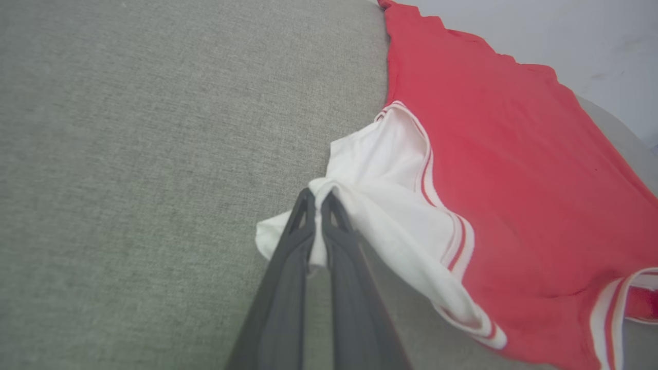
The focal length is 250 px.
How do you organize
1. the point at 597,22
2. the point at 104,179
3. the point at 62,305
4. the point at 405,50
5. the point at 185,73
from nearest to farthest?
1. the point at 62,305
2. the point at 104,179
3. the point at 185,73
4. the point at 405,50
5. the point at 597,22

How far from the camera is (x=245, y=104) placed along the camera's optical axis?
0.160m

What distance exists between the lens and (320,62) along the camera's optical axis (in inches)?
8.11

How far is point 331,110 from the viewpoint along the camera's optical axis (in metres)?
0.179

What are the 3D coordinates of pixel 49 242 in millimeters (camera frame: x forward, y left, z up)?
(99, 116, -28)

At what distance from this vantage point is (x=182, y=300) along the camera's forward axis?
106 mm

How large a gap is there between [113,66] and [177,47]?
0.042 metres

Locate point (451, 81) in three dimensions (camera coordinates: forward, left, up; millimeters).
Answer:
(256, -128, 97)

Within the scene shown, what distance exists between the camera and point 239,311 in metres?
0.110

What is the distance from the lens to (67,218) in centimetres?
10.5

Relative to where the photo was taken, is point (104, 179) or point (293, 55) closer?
point (104, 179)

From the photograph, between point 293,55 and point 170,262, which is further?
point 293,55

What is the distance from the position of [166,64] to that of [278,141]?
8.9cm

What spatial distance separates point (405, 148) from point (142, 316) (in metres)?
0.170

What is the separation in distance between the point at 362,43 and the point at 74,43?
22.3 cm

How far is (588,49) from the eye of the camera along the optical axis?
0.570 metres

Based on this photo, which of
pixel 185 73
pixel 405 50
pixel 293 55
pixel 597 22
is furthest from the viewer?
pixel 597 22

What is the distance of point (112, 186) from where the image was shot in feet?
0.379

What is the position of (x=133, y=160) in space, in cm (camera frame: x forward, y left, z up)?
(12.4, 9.6, 0.8)

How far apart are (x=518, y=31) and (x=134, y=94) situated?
74.2 cm

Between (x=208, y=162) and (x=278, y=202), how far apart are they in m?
0.043

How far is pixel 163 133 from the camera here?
135mm
